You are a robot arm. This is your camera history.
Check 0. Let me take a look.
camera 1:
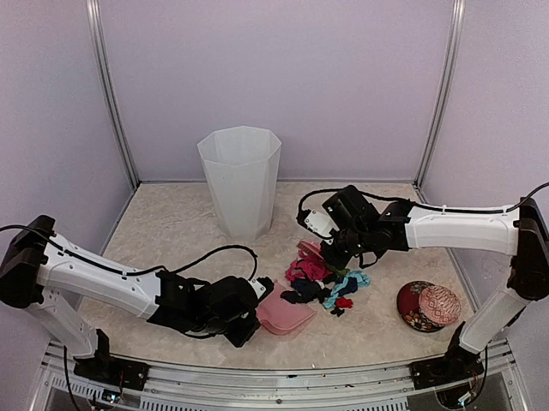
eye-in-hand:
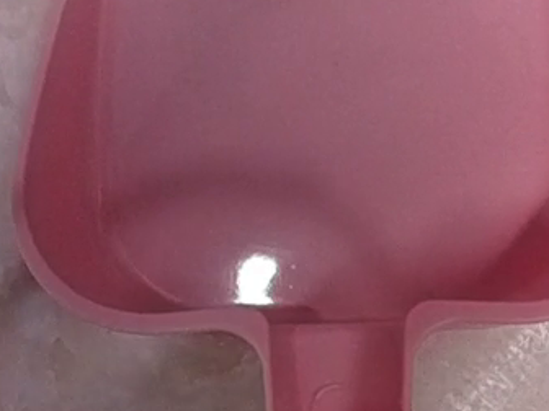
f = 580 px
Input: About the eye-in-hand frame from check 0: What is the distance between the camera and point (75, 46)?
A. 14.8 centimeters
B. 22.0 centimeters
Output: A. 14.8 centimeters
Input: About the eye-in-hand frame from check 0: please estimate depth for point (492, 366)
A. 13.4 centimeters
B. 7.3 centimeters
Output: A. 13.4 centimeters
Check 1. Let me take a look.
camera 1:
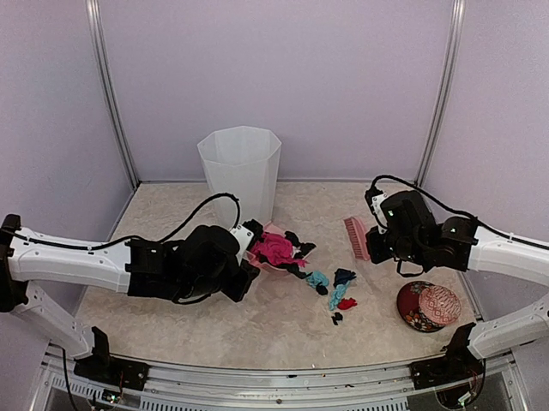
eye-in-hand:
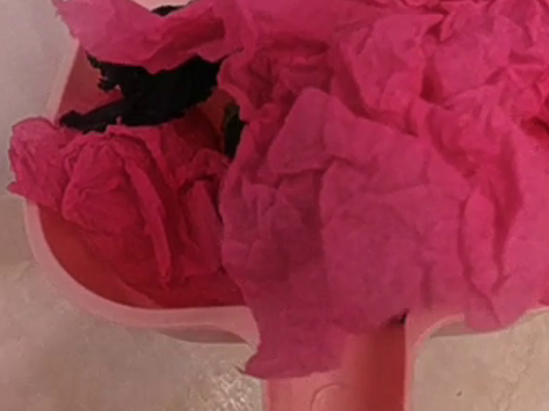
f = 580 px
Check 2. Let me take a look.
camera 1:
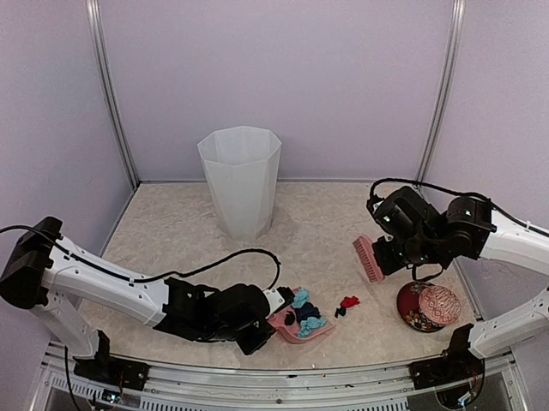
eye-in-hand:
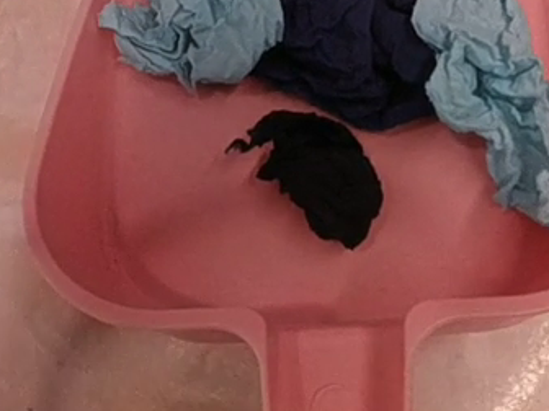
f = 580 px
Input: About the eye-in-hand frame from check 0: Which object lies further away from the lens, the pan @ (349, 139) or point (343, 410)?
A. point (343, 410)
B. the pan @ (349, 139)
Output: B. the pan @ (349, 139)
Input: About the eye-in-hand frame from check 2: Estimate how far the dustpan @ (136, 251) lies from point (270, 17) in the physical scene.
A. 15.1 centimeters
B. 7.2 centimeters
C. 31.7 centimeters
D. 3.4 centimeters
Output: B. 7.2 centimeters
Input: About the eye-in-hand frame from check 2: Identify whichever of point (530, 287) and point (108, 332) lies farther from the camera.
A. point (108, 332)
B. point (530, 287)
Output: A. point (108, 332)
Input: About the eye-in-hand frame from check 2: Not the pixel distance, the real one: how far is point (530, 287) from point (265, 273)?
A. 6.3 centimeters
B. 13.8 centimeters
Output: A. 6.3 centimeters
